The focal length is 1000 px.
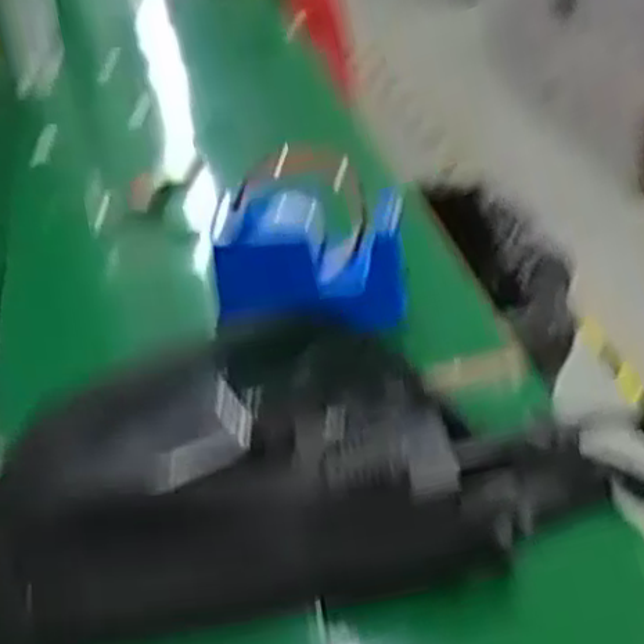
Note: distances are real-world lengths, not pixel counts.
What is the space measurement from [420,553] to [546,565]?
7.9 cm

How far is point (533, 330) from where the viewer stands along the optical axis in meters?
1.072

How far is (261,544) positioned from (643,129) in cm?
204.8

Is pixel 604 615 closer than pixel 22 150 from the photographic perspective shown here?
Yes

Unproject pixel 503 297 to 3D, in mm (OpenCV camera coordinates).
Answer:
(195, -26, 1069)

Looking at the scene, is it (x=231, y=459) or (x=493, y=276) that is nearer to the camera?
(x=231, y=459)

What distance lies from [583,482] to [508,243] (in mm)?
692

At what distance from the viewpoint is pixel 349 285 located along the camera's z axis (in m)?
0.703

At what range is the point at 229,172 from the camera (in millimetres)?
1747

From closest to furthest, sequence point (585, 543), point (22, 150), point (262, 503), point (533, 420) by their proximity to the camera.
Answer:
point (262, 503), point (585, 543), point (533, 420), point (22, 150)

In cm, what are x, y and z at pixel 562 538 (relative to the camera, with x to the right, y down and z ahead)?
(12.5, 11.3, 51.3)

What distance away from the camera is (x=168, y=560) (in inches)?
18.92

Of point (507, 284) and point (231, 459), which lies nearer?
point (231, 459)

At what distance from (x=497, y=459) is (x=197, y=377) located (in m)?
0.170

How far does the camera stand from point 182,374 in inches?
21.41

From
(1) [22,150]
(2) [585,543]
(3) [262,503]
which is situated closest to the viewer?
(3) [262,503]

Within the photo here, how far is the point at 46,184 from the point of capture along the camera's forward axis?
43.95 inches

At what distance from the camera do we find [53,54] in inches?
51.86

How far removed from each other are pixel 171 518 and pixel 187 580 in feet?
0.120

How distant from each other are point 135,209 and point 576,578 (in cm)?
55.2

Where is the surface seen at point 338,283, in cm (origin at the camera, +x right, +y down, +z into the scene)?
(1.2, -2.7, 70.1)

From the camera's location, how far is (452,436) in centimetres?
53.6

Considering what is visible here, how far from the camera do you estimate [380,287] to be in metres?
0.706
